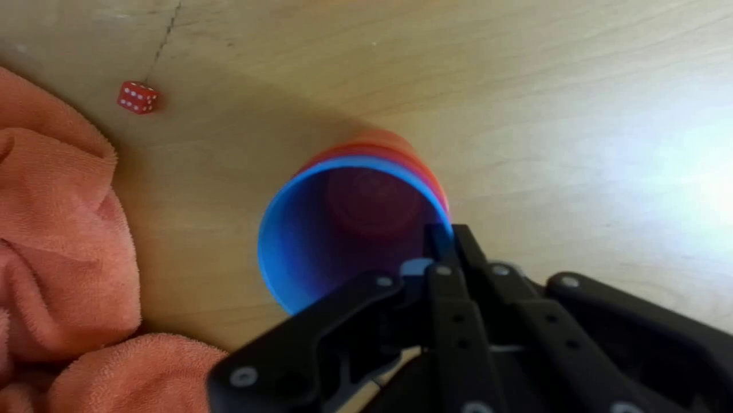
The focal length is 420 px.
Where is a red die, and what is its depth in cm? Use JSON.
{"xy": [136, 99], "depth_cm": 25.2}
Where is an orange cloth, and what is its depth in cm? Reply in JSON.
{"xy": [70, 281], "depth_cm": 27.2}
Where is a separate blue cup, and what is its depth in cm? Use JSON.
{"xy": [350, 213], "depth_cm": 24.3}
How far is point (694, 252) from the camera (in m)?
0.294
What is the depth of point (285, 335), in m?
0.096
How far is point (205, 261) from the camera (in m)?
0.300
